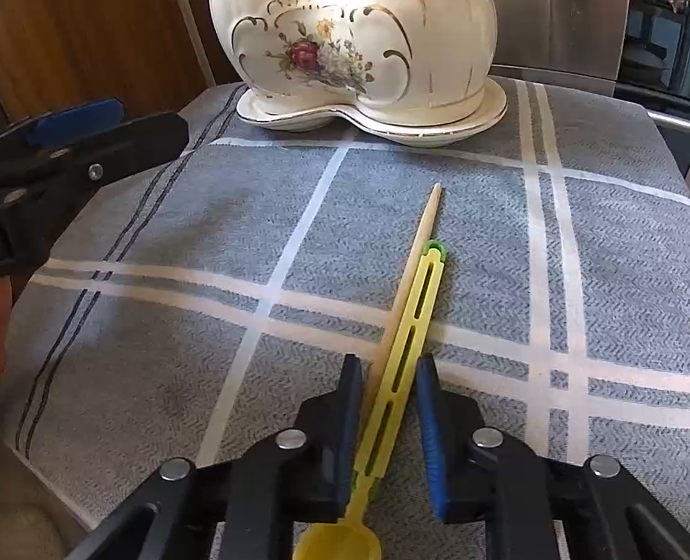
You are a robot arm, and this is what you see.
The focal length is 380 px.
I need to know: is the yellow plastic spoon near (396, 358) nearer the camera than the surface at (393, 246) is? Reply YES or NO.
YES
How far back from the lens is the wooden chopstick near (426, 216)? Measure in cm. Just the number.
17.4
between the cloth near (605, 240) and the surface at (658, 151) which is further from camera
surface at (658, 151)
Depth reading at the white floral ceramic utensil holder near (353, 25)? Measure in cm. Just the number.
14.9
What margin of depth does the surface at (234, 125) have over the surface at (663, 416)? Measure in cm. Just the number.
18.1
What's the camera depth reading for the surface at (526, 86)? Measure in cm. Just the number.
23.7
